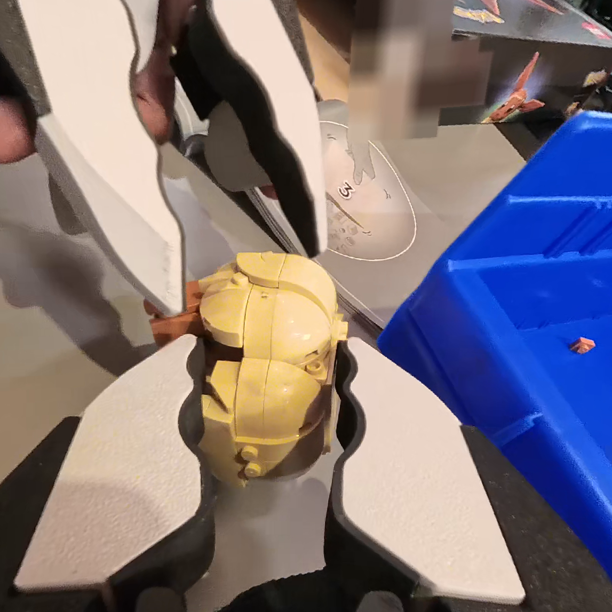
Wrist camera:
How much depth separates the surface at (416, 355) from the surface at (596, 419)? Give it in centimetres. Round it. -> approximately 4 cm
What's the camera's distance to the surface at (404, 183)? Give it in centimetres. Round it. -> approximately 34 cm
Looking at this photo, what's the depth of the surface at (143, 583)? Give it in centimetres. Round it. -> approximately 6 cm
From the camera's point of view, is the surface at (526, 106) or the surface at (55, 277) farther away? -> the surface at (526, 106)
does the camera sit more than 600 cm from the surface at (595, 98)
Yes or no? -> no
